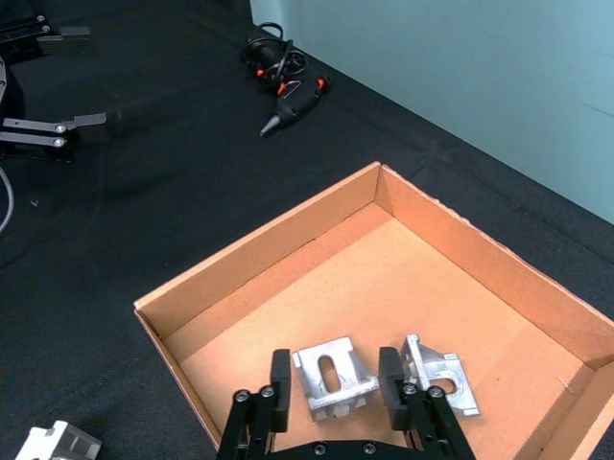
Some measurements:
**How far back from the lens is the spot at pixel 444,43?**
64.4 cm.

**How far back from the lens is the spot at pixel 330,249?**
28.8 cm.

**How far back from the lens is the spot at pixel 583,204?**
58.8 cm.

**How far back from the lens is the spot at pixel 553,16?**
50.2 cm.

